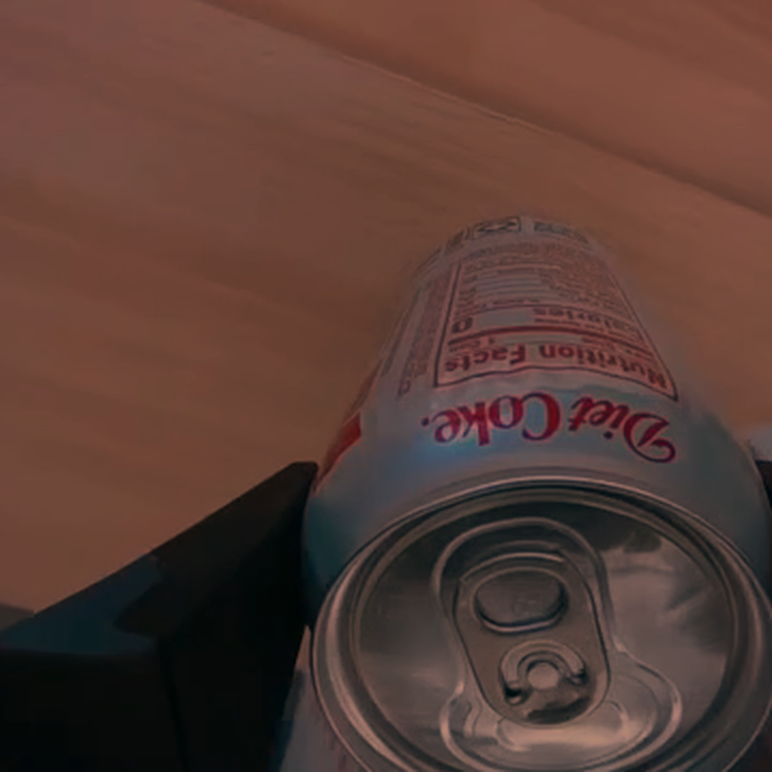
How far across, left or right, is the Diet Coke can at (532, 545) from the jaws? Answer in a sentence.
I need to move sideways to line up with the Diet Coke can at (532, 545), and the move is 3 millimetres to the left.
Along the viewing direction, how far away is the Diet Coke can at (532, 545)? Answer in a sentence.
The camera is separated from the Diet Coke can at (532, 545) by 83 millimetres.
